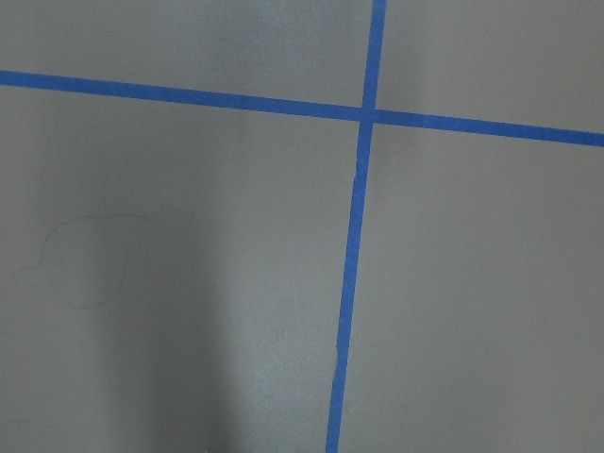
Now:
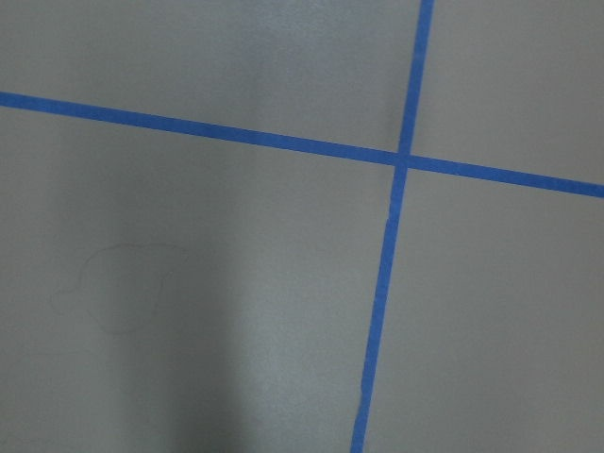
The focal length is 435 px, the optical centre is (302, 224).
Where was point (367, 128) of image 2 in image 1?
[329, 84]
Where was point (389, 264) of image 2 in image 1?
[359, 223]
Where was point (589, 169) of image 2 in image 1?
[558, 115]
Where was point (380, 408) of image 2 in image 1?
[358, 368]
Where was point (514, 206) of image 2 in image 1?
[484, 157]
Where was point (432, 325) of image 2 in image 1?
[406, 282]
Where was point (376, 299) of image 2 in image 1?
[347, 259]
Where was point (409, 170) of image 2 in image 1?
[374, 125]
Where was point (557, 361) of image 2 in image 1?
[533, 313]
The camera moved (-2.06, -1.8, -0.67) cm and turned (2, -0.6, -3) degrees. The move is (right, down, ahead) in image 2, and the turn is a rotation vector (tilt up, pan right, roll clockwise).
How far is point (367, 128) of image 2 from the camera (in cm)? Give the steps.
Same point in image 1: (329, 84)
Lens distortion: small
Without the rotation = (329, 84) rotated by (-2, 0.6, 3) degrees = (340, 102)
Shift in x = 340 - 367 = -27 px
Pixels from centre = 340 - 302 = 38 px
Depth = (focal length * move right - pixels from centre * move ahead) / shift = (435 * (-2.06) - 38 * (-0.67)) / (-27) = (-896.1 - (-25.46)) / (-27) = -870.64 / (-27) = 32.2 cm
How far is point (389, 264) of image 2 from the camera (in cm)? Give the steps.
Same point in image 1: (359, 223)
Lens distortion: small
Without the rotation = (359, 223) rotated by (-2, 0.6, 3) degrees = (363, 241)
Shift in x = 363 - 389 = -26 px
Pixels from centre = 363 - 302 = 61 px
Depth = (focal length * move right - pixels from centre * move ahead) / shift = (435 * (-2.06) - 61 * (-0.67)) / (-26) = (-896.1 - (-40.87)) / (-26) = -855.23 / (-26) = 32.9 cm
